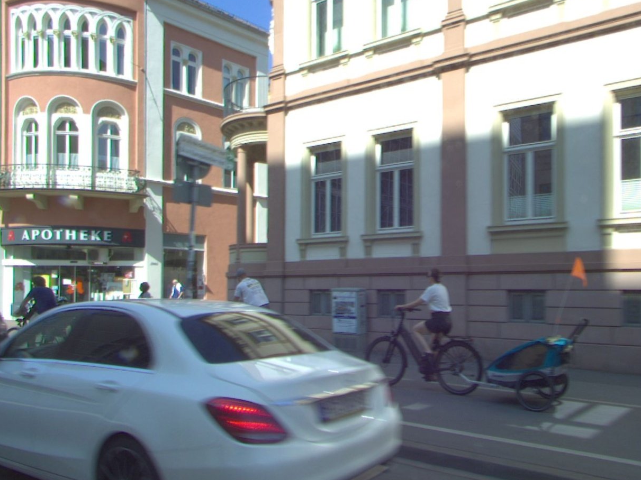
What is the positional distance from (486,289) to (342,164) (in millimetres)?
4546

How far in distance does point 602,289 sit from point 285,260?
7.50 m

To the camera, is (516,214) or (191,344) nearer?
(191,344)

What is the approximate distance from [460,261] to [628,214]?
3.15m

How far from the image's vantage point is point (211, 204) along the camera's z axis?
8.30 meters

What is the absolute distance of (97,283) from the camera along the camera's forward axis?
90.0ft

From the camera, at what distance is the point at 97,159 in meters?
23.4

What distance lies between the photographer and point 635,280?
8.08 meters

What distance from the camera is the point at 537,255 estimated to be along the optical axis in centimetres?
921

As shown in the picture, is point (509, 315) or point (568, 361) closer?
point (568, 361)

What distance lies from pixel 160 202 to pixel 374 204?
1482 centimetres

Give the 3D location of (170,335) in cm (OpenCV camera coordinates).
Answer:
(-94, 58, 341)

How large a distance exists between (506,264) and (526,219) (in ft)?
3.02

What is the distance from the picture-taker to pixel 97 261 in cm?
2358

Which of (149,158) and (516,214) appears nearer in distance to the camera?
(516,214)

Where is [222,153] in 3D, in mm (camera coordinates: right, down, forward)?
(-1486, -1291, 8482)

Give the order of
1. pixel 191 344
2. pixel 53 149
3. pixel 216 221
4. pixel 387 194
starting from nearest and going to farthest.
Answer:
pixel 191 344
pixel 387 194
pixel 53 149
pixel 216 221

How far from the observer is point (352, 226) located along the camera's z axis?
39.6 feet

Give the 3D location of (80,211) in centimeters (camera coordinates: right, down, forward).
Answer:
(-963, -106, 2276)

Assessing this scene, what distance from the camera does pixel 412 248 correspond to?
432 inches

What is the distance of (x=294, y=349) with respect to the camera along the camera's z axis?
4.18 meters

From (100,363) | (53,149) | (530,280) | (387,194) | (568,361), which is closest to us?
(100,363)

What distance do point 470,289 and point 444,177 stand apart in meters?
2.28
